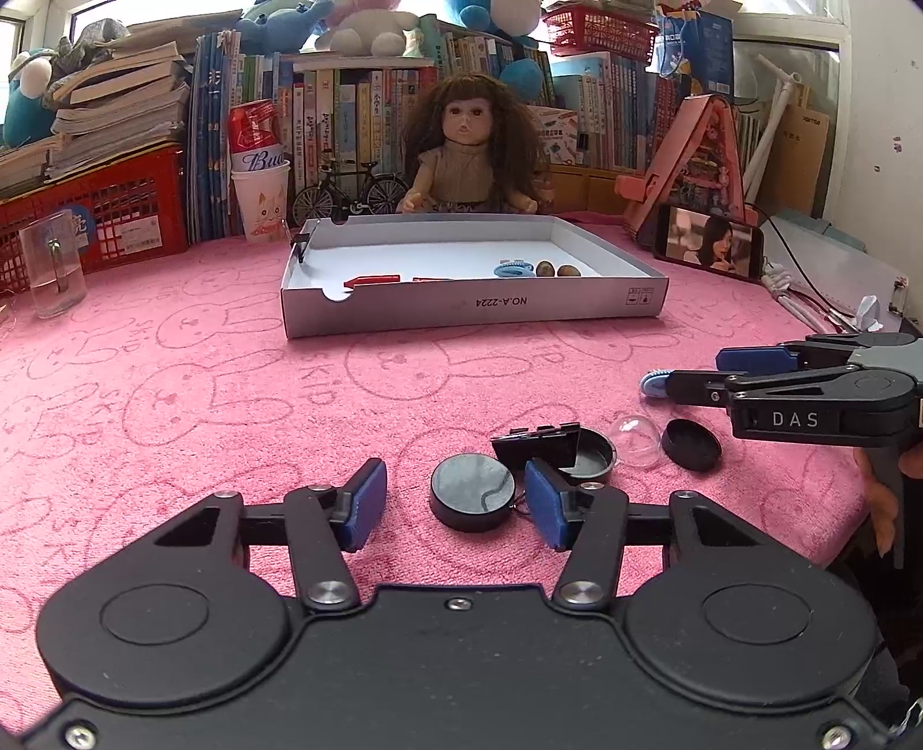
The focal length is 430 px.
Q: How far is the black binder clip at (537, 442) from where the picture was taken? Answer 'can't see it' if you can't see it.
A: Approx. 16.5cm.
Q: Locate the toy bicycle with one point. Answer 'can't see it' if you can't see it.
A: (352, 194)
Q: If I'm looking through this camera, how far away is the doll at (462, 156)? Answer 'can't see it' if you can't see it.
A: Approx. 52.4cm.
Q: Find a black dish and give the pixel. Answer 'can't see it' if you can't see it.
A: (589, 459)
